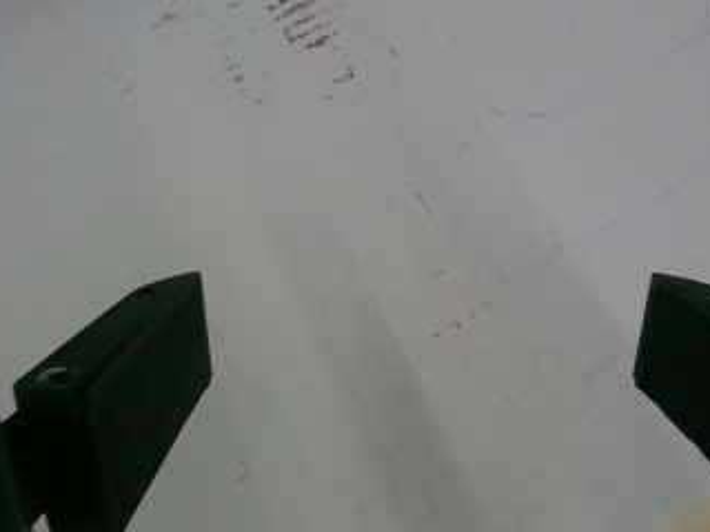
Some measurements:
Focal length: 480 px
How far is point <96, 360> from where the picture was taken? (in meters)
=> About 0.066 meters.
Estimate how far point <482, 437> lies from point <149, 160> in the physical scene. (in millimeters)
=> About 230 millimeters.
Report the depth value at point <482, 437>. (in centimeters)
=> About 21.0 centimeters.
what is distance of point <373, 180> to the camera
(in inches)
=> About 10.3 inches.
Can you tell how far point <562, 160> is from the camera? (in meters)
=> About 0.259 meters.
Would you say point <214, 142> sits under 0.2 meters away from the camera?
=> No.
